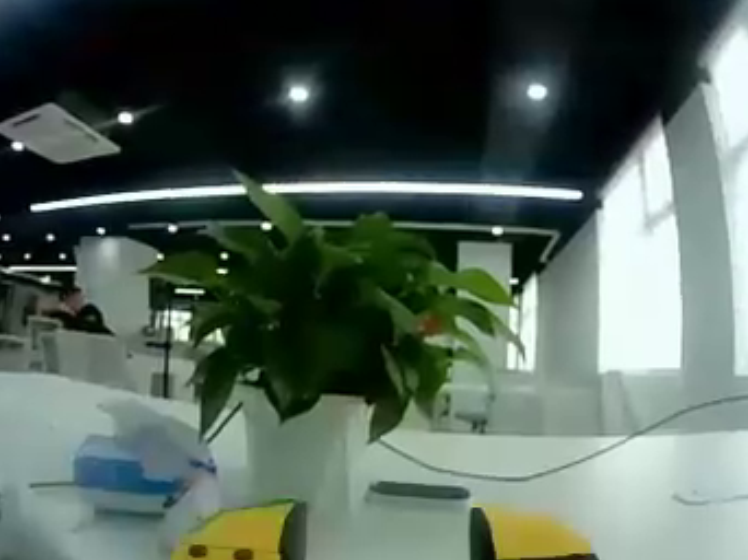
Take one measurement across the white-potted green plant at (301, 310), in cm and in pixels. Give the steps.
Actual span ≈ 24.1 cm
Edges: (224, 228), (403, 417)
Span in pixels = √((403 − 224)² + (417 − 228)²) = 260 px
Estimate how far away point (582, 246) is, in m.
4.782
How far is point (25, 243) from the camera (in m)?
4.897
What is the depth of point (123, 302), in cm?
428.2
